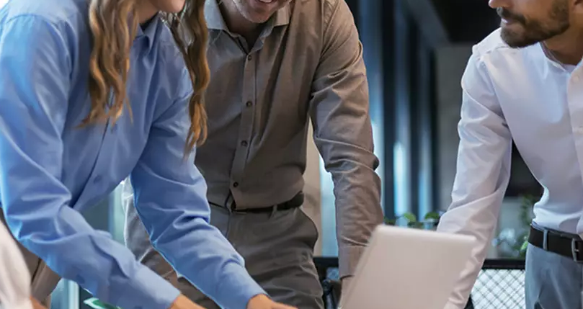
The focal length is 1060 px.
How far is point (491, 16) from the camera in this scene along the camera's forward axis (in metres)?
12.0

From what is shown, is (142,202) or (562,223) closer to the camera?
(142,202)

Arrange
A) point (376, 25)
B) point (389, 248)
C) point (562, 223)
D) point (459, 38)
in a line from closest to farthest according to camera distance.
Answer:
1. point (389, 248)
2. point (562, 223)
3. point (376, 25)
4. point (459, 38)

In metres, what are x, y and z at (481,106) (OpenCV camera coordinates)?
(0.48, -0.12, 2.75)

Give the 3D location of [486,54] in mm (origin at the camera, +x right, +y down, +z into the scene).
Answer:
(497, -257, 2748)

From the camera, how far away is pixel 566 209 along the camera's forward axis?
106 inches

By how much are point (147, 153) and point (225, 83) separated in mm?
782

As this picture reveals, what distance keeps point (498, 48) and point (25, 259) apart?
1.42m

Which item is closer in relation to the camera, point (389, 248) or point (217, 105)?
point (389, 248)

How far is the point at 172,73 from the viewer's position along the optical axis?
2037mm

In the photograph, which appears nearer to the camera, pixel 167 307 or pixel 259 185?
pixel 167 307

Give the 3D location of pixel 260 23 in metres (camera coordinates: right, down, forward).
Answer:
(-0.08, -0.35, 2.81)

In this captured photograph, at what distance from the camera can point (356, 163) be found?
2721 mm

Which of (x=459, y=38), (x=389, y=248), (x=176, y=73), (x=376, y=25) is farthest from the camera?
(x=459, y=38)

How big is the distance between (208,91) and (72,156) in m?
0.99

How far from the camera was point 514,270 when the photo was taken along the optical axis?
370 cm

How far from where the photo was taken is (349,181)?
106 inches

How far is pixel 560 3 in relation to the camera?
2597 millimetres

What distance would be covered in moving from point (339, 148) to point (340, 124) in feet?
0.21

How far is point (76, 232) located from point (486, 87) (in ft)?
4.68

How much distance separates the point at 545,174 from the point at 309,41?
70 cm

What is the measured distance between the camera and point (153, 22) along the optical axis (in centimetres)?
201

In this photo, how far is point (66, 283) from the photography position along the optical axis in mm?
4236
